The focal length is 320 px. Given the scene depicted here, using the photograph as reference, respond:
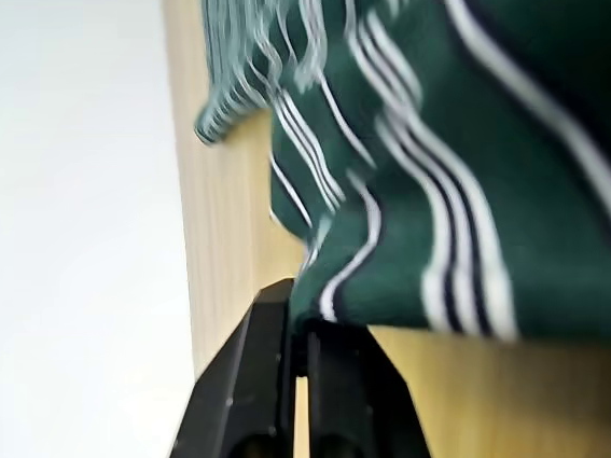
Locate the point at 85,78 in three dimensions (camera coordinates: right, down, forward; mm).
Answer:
(-369, -253, 552)

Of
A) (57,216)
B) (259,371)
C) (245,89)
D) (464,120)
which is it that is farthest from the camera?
(57,216)

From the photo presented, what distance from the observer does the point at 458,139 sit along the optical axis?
8.2cm

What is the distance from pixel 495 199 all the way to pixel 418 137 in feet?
0.09

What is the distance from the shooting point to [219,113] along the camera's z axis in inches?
10.33

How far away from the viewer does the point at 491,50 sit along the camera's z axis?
7.0 centimetres

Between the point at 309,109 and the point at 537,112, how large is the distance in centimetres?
8.0

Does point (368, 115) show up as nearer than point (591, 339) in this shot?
No

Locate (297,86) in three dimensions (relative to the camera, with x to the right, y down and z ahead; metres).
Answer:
(-0.003, -0.059, 0.139)

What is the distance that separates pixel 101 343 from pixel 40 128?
0.38 meters

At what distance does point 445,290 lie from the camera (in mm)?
77

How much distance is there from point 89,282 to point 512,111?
662 mm

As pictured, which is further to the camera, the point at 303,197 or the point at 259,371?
the point at 303,197

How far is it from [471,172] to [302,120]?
7.6cm

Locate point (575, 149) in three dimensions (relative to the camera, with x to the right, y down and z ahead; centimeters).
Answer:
(5.2, -1.5, 6.6)

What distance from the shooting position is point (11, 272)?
510 mm

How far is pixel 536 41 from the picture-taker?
7.0 centimetres

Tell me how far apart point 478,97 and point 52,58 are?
683mm

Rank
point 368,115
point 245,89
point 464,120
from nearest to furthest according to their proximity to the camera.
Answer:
point 464,120, point 368,115, point 245,89

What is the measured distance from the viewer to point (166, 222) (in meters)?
0.62

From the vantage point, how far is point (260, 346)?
0.06 metres

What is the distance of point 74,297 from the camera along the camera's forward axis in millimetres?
553

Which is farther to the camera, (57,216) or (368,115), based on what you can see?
(57,216)
